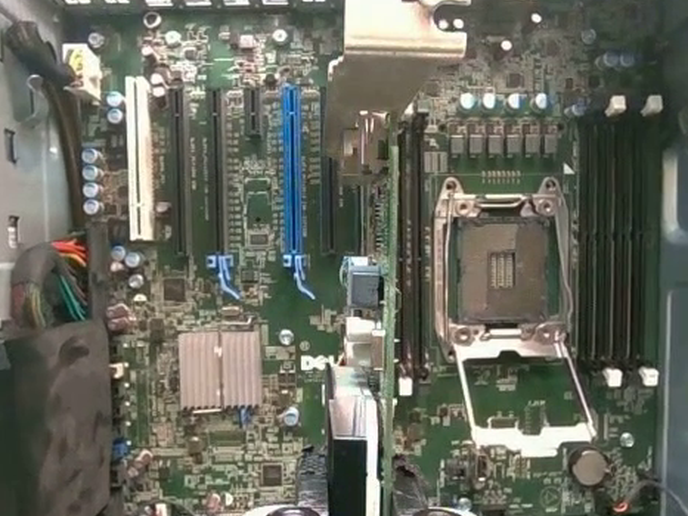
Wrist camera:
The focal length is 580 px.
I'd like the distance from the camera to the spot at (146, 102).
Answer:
Depth: 310 millimetres.
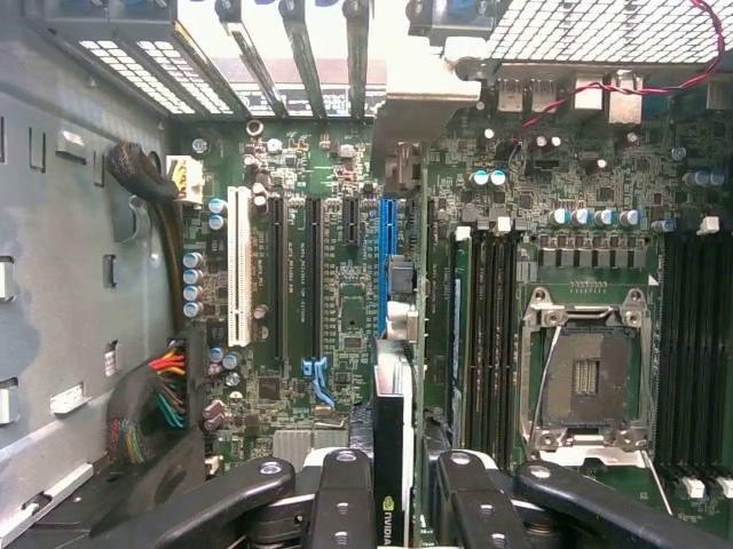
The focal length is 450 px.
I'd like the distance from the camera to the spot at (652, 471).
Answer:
Depth: 244 millimetres.
